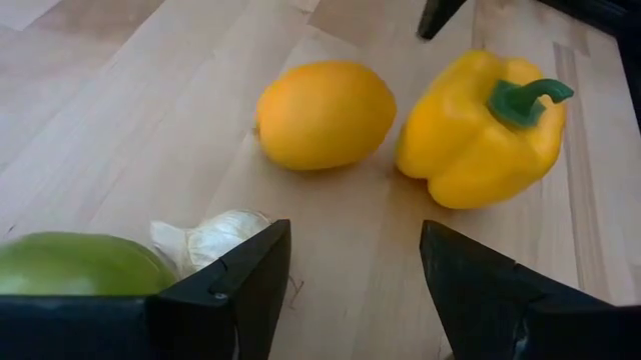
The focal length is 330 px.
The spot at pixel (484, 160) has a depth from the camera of 155 mm.
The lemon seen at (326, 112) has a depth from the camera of 155 mm.
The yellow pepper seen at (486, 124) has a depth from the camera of 150 mm.
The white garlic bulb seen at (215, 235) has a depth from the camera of 126 mm.
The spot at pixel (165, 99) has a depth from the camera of 192 mm.
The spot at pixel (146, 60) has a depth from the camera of 201 mm.
